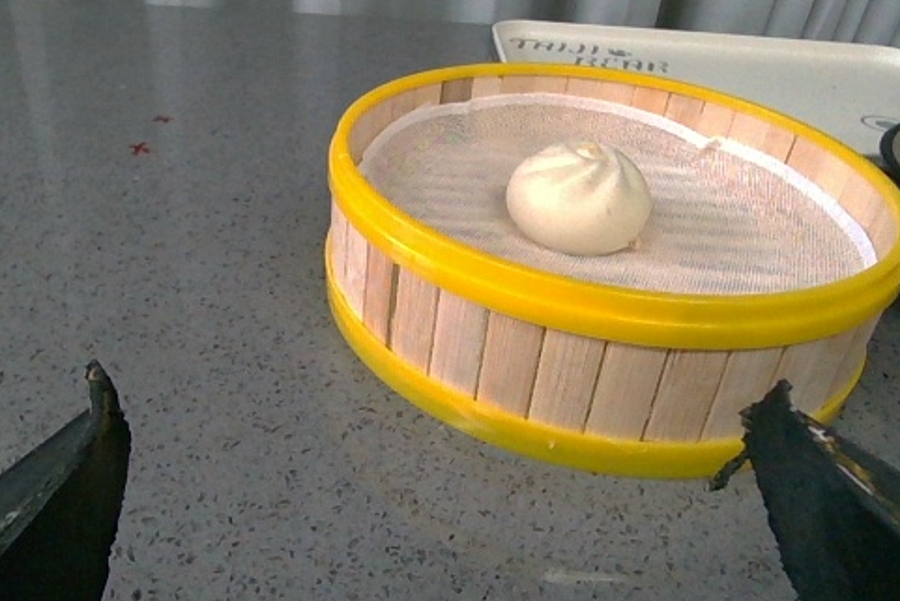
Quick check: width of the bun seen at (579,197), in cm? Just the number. 5.6
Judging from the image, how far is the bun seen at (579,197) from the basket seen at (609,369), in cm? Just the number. 9.2
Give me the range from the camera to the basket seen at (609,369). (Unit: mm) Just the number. 216
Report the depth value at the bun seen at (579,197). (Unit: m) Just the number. 0.288
